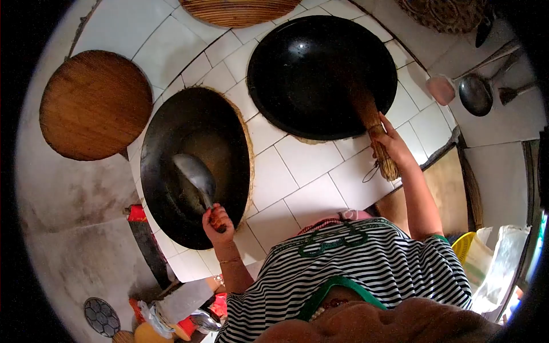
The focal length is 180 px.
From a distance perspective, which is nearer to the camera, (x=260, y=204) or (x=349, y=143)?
(x=349, y=143)

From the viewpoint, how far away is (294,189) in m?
0.512

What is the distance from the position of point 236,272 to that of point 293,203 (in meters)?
0.265

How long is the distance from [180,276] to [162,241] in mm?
207

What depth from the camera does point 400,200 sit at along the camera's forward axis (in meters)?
0.424

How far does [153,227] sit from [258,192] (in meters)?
0.635

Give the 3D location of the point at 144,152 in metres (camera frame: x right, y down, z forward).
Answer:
(-0.687, -0.092, 0.661)

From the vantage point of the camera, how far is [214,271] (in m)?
0.608

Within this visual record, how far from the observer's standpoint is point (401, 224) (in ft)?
1.387

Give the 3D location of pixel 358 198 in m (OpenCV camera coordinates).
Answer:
(0.213, 0.077, 0.468)

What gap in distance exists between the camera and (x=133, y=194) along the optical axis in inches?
53.34

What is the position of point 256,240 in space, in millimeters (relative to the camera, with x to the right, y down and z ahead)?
(-90, 230, 545)

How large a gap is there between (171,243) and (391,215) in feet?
2.976

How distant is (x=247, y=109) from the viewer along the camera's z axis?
0.532 metres

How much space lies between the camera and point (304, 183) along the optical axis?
50.2 centimetres

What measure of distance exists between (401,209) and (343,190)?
0.190 m

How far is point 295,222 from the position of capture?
519mm

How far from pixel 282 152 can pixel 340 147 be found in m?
0.167

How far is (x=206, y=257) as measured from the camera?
2.022ft
